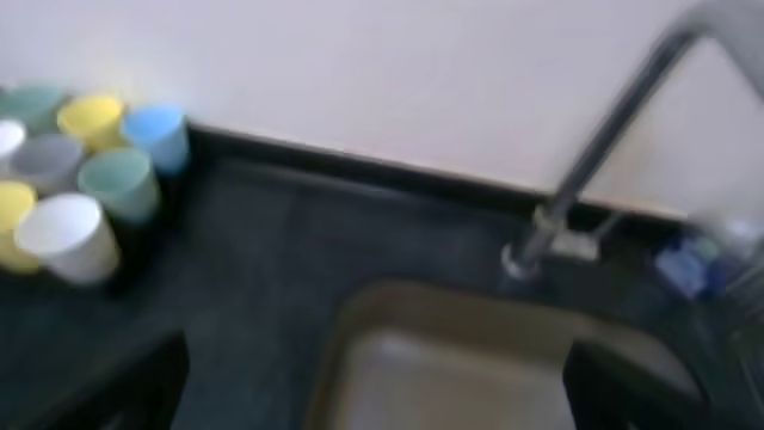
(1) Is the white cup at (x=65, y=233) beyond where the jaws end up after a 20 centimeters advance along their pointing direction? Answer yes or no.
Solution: Yes.
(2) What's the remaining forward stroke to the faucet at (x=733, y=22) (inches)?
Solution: 9.1 inches.
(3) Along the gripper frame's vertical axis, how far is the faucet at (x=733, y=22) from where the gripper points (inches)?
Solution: Up by 2.6 inches.
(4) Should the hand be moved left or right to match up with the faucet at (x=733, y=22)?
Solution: Right.
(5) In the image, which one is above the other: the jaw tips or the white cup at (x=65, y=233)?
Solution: The white cup at (x=65, y=233).
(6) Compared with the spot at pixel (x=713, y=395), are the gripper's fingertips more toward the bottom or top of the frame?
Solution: Top.
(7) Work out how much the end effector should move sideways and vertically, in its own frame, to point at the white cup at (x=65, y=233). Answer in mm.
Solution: Left by 332 millimeters / down by 130 millimeters.
